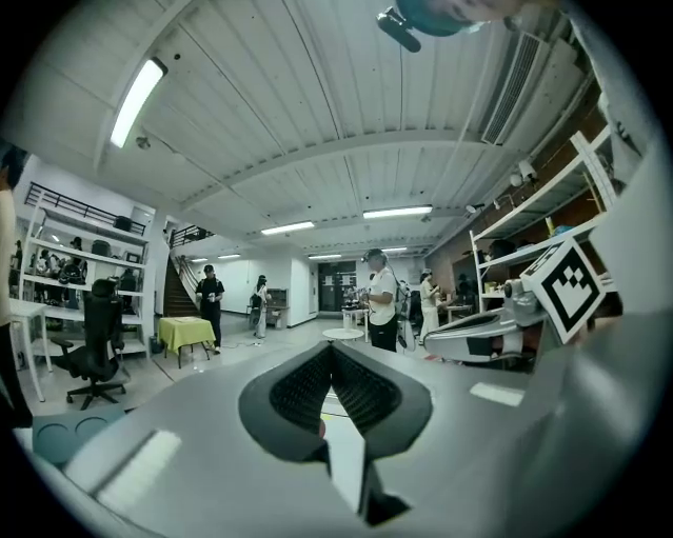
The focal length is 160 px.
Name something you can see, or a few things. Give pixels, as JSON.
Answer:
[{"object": "container", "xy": [59, 434]}]

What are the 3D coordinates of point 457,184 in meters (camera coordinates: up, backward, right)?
(1.516, -2.291, 2.204)

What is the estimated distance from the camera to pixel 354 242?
216.24 inches

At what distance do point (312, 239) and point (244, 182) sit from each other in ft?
10.347

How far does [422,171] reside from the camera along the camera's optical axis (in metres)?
2.091

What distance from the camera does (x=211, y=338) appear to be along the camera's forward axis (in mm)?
2010

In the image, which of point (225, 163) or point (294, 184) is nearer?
point (225, 163)

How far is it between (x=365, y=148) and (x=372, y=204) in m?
1.624

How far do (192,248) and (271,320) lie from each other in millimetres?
4305

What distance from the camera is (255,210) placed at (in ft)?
10.164

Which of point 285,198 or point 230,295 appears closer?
point 285,198

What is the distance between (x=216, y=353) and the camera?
2305 millimetres

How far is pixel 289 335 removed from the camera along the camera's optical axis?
4.088 metres

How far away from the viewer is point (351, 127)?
144.8cm

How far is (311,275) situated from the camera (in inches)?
243.68

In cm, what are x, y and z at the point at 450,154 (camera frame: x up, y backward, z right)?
(160.4, -167.2, 161.0)

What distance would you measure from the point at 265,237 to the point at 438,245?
206.83 inches

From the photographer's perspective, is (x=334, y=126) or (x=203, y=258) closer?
(x=334, y=126)
